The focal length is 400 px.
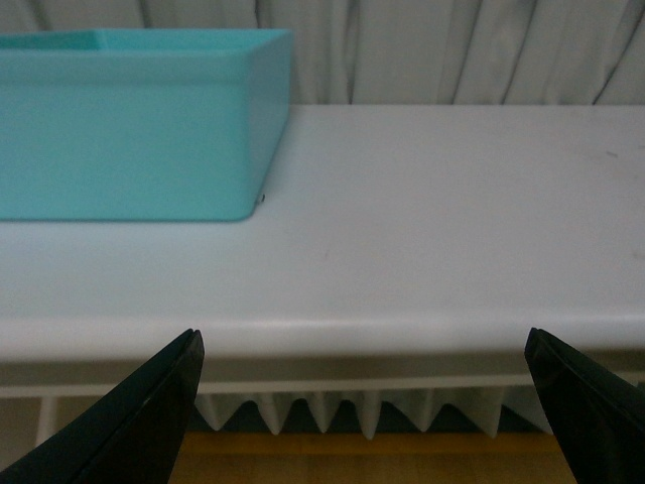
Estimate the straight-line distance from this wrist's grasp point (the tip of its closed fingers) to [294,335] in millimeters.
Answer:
113

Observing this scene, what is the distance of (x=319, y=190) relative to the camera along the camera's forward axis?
350 millimetres

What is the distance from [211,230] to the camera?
28.5 centimetres

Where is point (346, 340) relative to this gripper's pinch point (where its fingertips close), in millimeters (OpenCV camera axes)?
(4, 27, 109)

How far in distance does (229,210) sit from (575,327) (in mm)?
227

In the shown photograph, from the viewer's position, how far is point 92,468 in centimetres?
6.1

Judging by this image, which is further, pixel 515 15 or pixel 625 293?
pixel 515 15

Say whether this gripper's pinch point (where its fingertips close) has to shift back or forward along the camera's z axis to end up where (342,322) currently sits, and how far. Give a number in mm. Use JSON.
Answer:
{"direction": "forward", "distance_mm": 111}

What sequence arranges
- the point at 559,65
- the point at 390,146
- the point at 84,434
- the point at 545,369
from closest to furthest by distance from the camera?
the point at 84,434 < the point at 545,369 < the point at 390,146 < the point at 559,65

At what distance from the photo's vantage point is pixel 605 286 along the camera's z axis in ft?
0.789

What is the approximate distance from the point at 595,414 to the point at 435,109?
545mm

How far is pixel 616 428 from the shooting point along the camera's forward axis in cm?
7.3

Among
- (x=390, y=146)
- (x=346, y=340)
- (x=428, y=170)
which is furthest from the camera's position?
(x=390, y=146)

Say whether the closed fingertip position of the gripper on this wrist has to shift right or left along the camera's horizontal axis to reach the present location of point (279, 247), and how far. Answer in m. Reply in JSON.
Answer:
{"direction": "left", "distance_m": 0.037}

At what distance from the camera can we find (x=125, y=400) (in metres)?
0.073

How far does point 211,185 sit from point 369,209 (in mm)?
123

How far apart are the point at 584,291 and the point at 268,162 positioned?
26.0 cm

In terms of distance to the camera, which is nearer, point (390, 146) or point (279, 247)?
point (279, 247)

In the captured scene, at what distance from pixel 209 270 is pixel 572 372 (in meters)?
0.205

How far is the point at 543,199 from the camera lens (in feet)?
1.131

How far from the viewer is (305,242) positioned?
276 mm

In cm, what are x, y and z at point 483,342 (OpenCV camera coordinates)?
(8.5, 5.0, 21.3)

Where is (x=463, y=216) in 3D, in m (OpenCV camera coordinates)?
(0.110, -0.025, 0.315)

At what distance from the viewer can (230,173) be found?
0.890 feet

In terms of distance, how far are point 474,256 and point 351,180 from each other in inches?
5.71

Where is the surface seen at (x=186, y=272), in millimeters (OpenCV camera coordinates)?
(-82, 15, 245)
